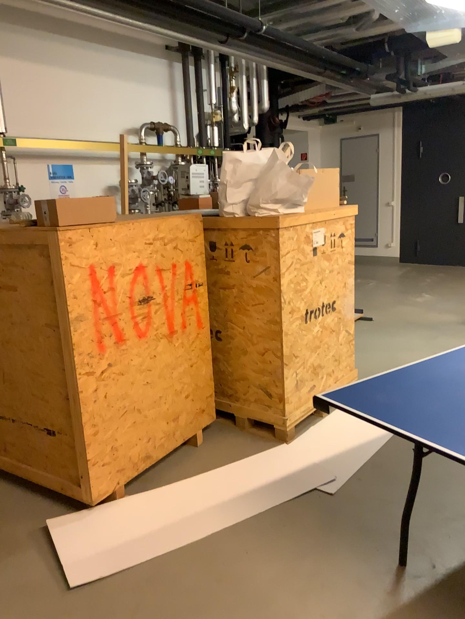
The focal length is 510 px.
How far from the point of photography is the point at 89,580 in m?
2.09

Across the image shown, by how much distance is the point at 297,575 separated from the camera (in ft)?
6.79

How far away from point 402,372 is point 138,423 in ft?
4.48

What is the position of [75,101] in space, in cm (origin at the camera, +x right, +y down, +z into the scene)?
(-128, -165, 421)

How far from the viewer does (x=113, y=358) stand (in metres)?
2.51

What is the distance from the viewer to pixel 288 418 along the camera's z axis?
10.5 ft

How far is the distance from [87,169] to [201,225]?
169 centimetres

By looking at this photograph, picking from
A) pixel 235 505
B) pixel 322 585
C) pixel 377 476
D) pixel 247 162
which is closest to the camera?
pixel 322 585

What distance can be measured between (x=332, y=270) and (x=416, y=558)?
6.02 feet

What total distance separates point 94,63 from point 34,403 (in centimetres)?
307

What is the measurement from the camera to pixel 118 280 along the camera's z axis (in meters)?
2.50

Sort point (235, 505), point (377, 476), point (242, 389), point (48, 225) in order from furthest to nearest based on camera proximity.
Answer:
point (242, 389)
point (377, 476)
point (235, 505)
point (48, 225)

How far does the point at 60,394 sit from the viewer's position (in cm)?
246

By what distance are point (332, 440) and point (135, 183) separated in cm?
279

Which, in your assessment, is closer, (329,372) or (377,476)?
(377,476)

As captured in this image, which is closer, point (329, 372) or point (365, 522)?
point (365, 522)

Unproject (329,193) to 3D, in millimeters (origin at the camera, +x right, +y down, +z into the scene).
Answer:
(604, -675, 3176)

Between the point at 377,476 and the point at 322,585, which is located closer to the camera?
the point at 322,585

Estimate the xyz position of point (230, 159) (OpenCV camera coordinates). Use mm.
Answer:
(-8, -839, 3014)

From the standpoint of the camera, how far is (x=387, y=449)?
9.74 ft

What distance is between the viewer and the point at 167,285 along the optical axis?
2.81 metres

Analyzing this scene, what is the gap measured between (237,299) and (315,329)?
1.82 ft

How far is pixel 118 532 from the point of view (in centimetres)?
234
